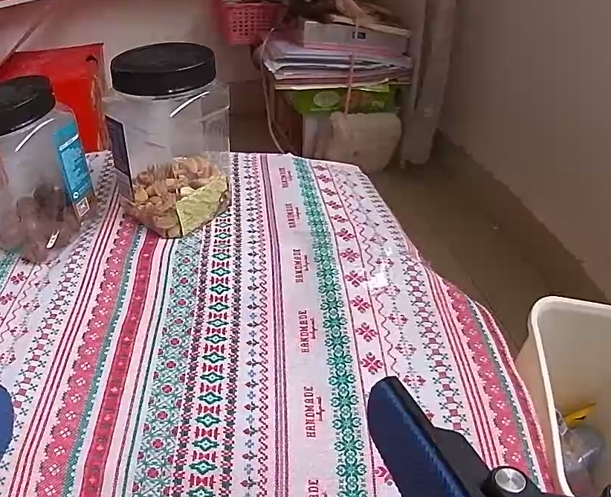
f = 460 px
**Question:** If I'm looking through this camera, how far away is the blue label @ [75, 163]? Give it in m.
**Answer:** Around 0.380 metres

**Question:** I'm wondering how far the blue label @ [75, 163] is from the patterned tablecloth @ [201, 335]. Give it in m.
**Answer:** Around 0.202 metres

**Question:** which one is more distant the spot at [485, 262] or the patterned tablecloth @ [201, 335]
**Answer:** The spot at [485, 262]

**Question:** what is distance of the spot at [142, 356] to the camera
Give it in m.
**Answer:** Around 0.317 metres

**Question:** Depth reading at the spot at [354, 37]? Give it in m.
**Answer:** Around 0.893 metres

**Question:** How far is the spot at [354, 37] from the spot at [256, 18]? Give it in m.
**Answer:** Around 0.261 metres

